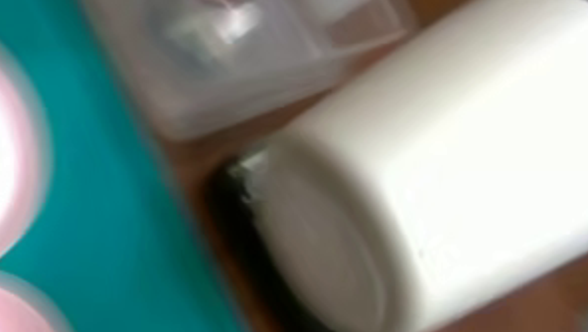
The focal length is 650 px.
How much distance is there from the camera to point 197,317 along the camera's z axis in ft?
1.503

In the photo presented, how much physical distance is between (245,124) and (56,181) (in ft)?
0.713

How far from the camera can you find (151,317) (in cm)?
43.0

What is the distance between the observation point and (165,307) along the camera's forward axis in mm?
442

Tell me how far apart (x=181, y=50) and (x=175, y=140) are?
8.3 centimetres

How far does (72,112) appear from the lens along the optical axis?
0.452 m

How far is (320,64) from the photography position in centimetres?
55.7

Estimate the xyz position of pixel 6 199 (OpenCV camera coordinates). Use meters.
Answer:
(-0.172, 0.020, 0.368)

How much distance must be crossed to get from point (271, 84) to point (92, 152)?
0.169m

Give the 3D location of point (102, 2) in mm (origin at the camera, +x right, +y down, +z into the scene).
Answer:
(-159, -135, 517)

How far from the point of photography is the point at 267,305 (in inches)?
20.25

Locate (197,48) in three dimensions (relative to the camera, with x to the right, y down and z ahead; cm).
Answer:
(-8.5, -10.2, 55.6)

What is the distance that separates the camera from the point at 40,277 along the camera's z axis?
380 mm

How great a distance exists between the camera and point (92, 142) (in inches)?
17.89

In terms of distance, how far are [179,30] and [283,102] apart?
0.142 metres

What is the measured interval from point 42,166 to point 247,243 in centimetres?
18.0

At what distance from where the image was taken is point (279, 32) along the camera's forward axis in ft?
2.318
